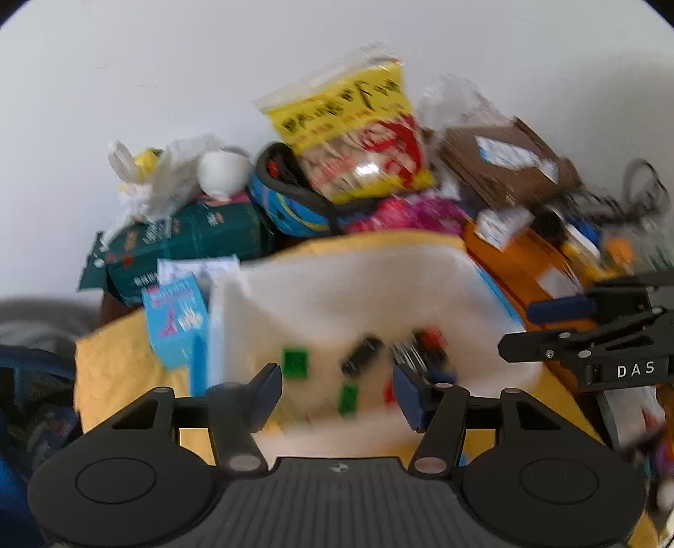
Depth to the yellow cloth at x=118, y=371, please.
0.324 metres.
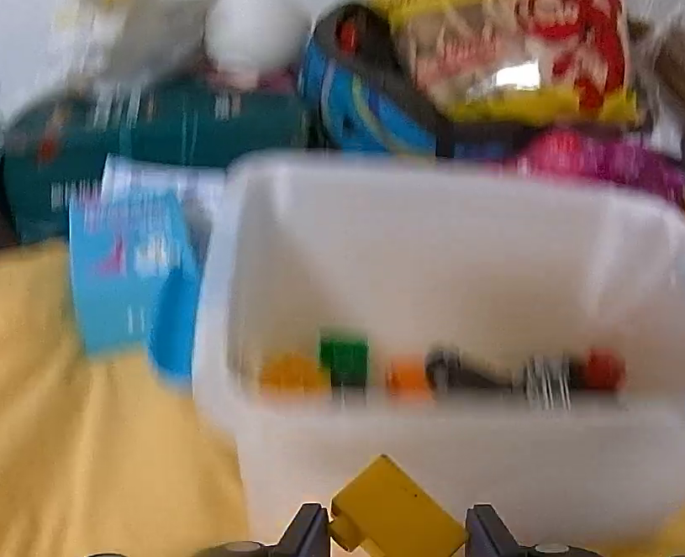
Depth to the teal box at x=145, y=152, please.
0.494 metres.
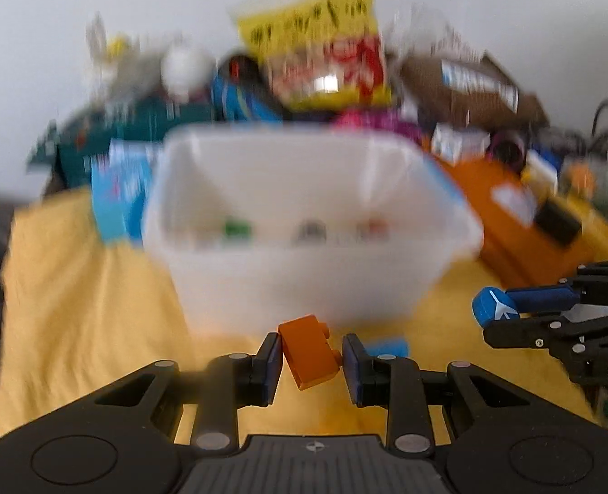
Depth to the spot at x=313, y=36, please.
0.517 metres.
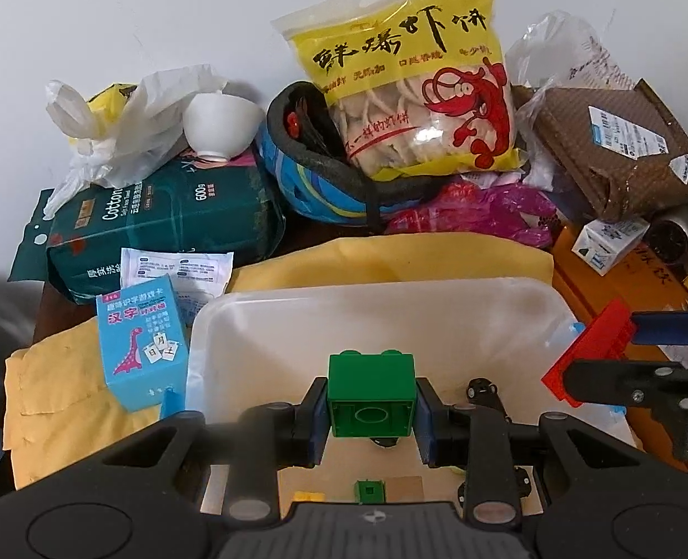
Depth to the white plastic tub at x=371, y=300, please.
0.294 metres.
